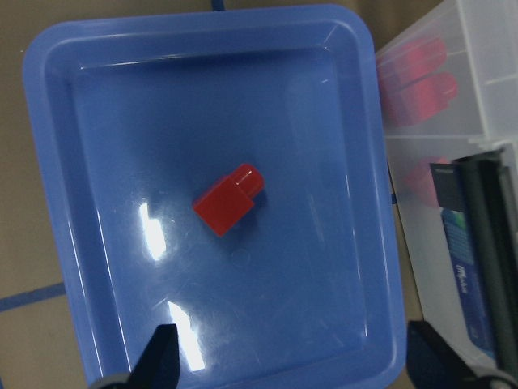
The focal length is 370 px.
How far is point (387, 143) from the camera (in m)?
0.313
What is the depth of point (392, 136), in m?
0.301
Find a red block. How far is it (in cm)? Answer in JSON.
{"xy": [230, 200], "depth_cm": 28.1}
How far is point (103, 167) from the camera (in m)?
0.283
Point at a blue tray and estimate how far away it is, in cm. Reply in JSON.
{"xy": [72, 243], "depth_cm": 25.6}
